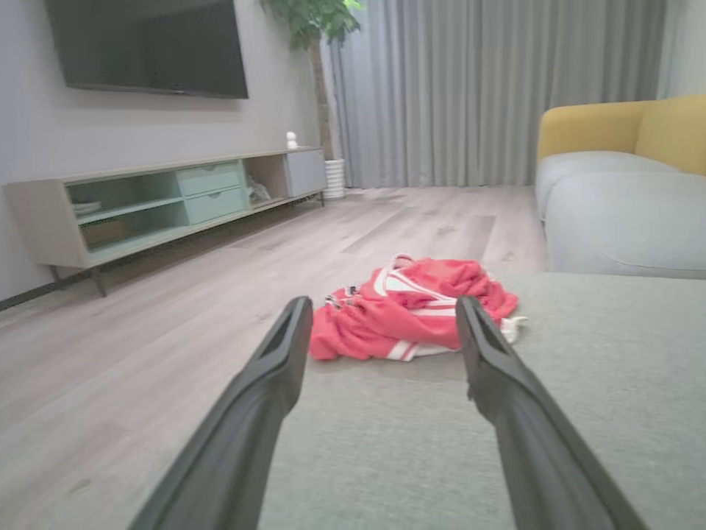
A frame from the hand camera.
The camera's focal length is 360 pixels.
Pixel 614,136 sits 230.8 cm from the camera.
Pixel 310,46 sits 318.7 cm from the camera.
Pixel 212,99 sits 249.4 cm from the camera.
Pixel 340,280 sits 154.9 cm from the camera.
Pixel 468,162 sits 361.6 cm from the camera.
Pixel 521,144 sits 337.3 cm from the camera.
